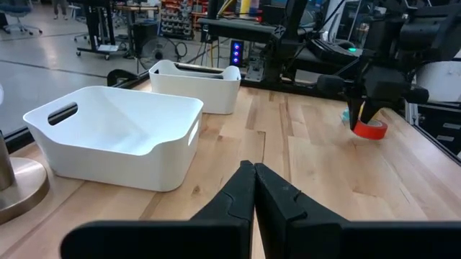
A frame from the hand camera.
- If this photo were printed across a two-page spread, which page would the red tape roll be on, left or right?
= right
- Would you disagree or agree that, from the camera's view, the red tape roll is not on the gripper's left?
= agree
